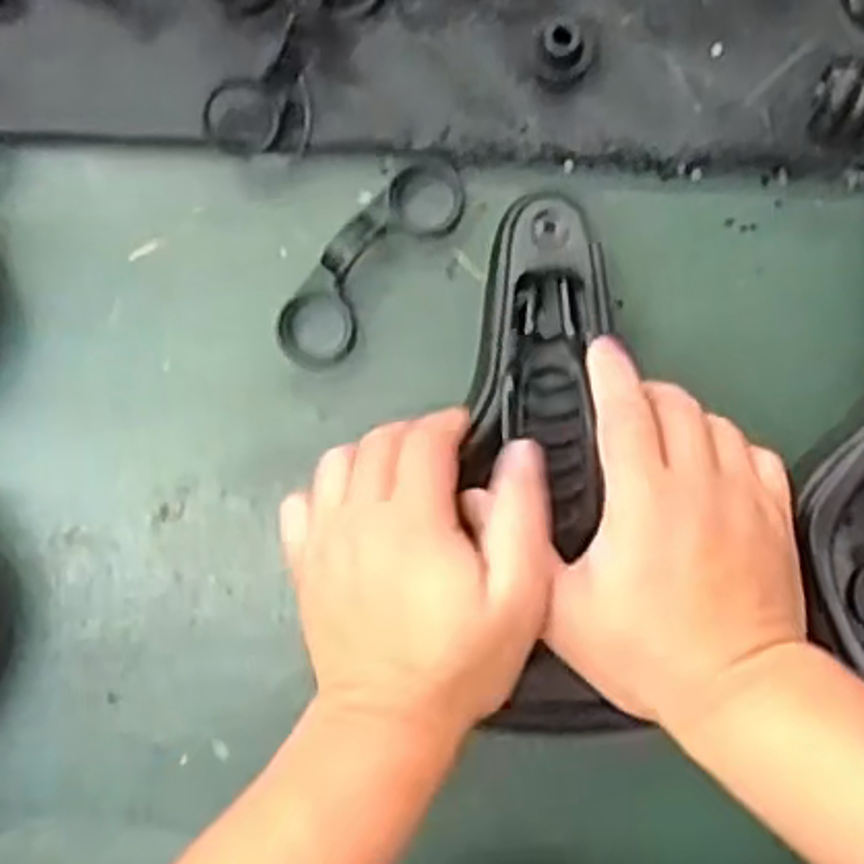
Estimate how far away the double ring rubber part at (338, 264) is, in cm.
58.9
